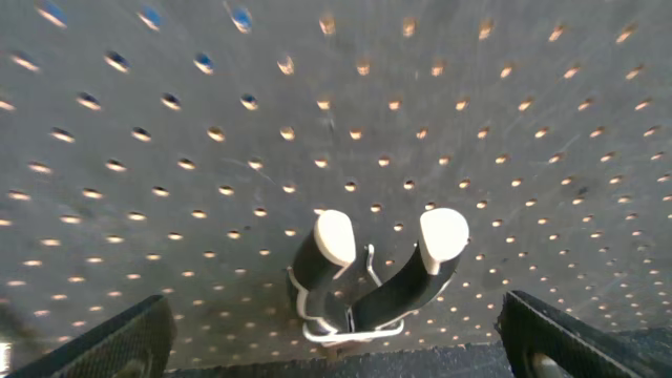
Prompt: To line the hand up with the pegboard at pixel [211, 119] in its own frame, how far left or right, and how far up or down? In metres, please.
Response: Left by 0.044 metres / up by 0.044 metres

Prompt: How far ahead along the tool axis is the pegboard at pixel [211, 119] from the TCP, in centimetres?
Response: Approx. 4.4 centimetres

